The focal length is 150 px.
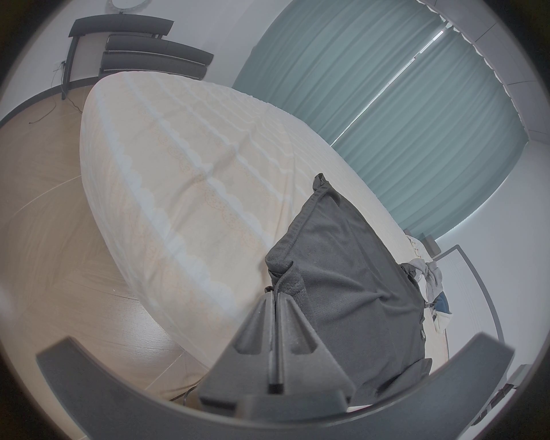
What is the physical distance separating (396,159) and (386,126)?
1.169ft

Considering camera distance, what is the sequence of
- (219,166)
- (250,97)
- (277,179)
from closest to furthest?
(219,166)
(277,179)
(250,97)

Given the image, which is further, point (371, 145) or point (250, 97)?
point (371, 145)

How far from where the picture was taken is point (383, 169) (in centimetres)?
129.6

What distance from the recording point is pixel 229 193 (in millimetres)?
166

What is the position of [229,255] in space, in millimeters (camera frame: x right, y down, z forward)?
(-39, 30, 127)

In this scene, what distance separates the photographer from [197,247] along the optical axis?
0.375 feet

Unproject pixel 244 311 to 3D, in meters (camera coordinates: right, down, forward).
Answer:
(-0.024, 0.073, 0.107)

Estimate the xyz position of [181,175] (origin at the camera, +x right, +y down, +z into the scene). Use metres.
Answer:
(-0.099, -0.048, 0.138)

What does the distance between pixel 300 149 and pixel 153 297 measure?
0.506 meters

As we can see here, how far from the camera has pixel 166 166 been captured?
0.133 metres

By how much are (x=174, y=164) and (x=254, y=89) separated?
2150mm

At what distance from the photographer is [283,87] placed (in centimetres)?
137.5

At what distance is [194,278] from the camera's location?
103 mm

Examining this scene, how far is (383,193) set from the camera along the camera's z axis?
1.408 m

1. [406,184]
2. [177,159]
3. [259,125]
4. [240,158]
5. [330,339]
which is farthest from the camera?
[406,184]

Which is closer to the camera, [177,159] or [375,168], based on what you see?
[177,159]

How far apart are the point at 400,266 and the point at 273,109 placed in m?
0.883

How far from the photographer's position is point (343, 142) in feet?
4.566

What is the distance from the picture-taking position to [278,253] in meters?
0.142

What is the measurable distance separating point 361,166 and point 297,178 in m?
1.513

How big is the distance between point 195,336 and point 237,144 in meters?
0.267

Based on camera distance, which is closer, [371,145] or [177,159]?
[177,159]
